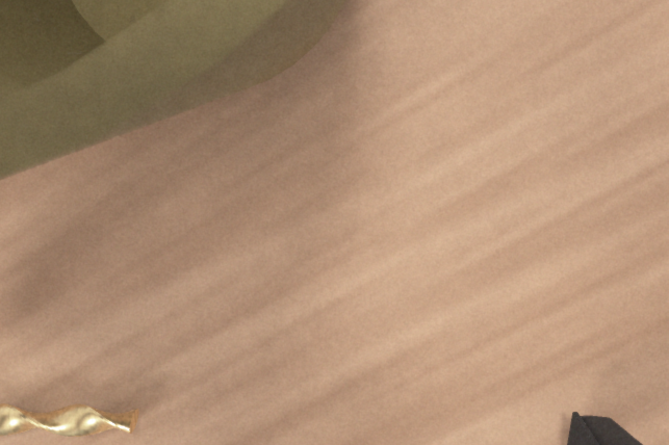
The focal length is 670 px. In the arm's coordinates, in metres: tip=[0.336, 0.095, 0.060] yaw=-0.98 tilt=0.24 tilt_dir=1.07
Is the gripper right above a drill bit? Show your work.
Drill bit: pixel (24, 420)
Going straight down, the gripper lands at: (240, 413)
Gap right in the picture: about -0.036 m
Gap up in the picture: about 0.000 m
Picture right, in the arm's axes = (cos(yaw), sin(yaw)) = (cos(-0.98), sin(-0.98)) = (0.557, -0.830)
Picture up, in the arm's axes = (-sin(yaw), cos(yaw)) = (0.830, 0.557)
Move = gap right * picture right + gap up * picture up = -0.036 * (0.557, -0.830) + 0.000 * (0.830, 0.557) = (-0.020, 0.030) m
Target = tip + move = (0.336, 0.095) + (-0.020, 0.030) = (0.316, 0.125) m
Length of the move = sqrt((-0.020)^2 + 0.030^2) = 0.036 m
Lined up (within 0.02 m)? 0.036 >= 0.02, so no
